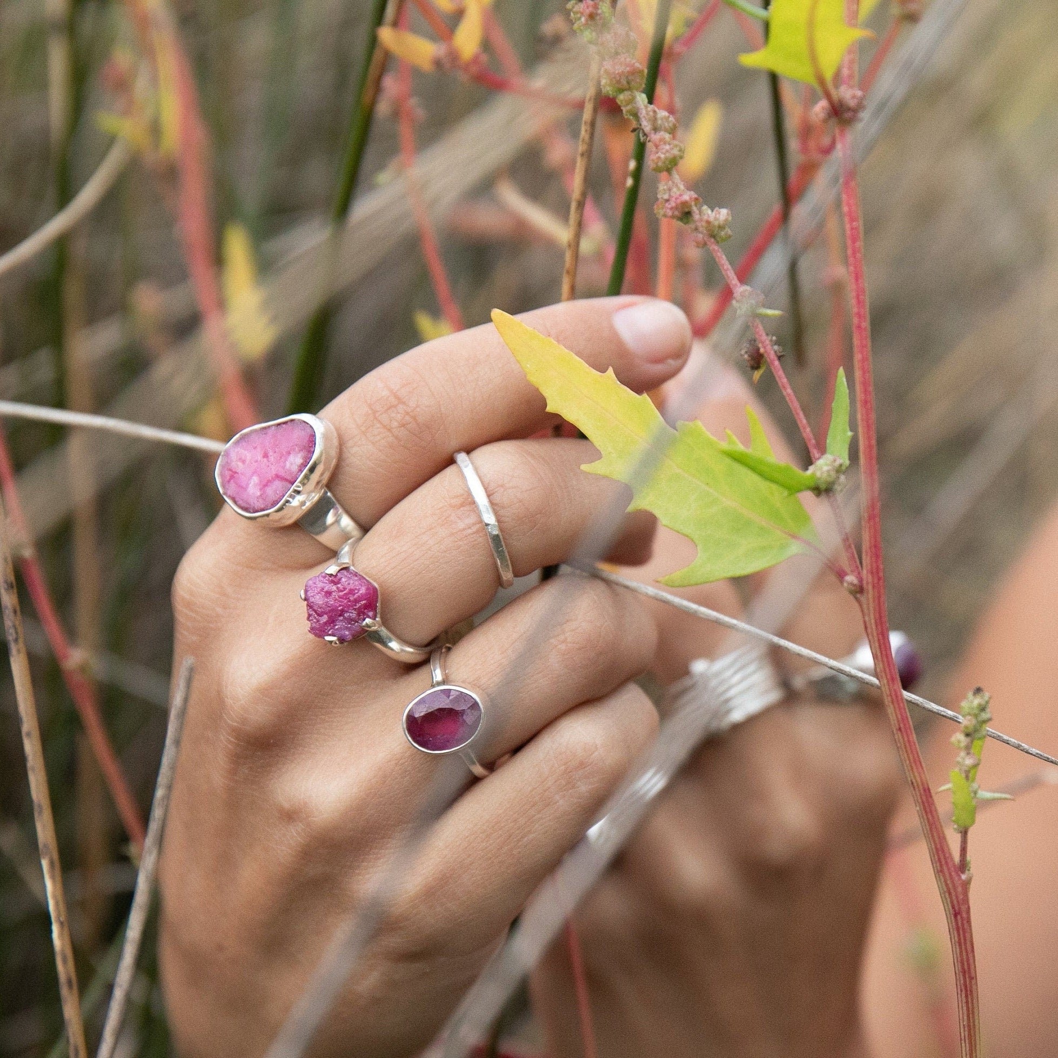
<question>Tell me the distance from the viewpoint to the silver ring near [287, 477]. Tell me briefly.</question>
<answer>190 mm, roughly.</answer>
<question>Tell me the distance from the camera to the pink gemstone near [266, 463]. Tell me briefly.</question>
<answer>About 190 mm from the camera.</answer>
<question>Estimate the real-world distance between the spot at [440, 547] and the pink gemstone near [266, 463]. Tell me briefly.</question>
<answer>The distance is about 26 mm.</answer>
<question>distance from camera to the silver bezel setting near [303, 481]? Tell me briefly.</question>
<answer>The silver bezel setting near [303, 481] sits about 189 mm away.</answer>
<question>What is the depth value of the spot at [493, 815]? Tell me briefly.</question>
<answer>Maybe 199 mm.</answer>
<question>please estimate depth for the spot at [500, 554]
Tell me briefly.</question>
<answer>I'd say 194 mm.</answer>
